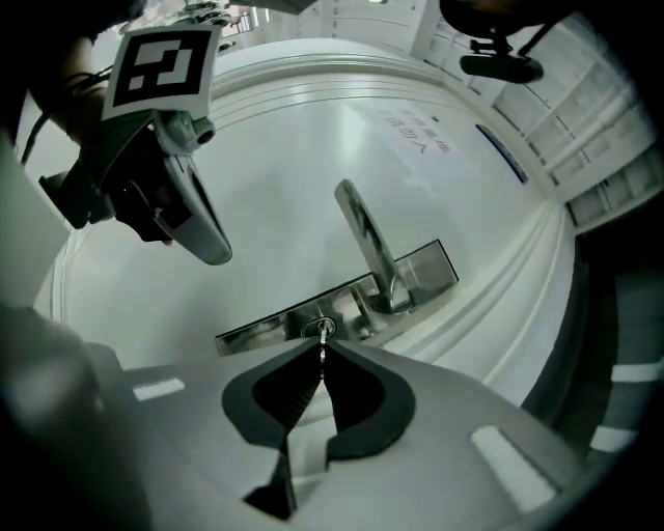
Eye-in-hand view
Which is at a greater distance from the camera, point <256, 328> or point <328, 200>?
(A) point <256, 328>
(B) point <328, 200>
(B) point <328, 200>
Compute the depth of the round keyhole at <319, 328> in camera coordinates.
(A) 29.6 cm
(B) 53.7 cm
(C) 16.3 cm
(C) 16.3 cm
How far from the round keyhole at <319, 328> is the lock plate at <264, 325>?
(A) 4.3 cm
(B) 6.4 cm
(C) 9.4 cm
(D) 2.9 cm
(B) 6.4 cm
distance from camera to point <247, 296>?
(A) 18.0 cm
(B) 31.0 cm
(A) 18.0 cm
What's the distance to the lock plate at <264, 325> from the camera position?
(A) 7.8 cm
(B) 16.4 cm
(B) 16.4 cm
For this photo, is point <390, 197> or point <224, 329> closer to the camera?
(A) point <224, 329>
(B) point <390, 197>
(A) point <224, 329>
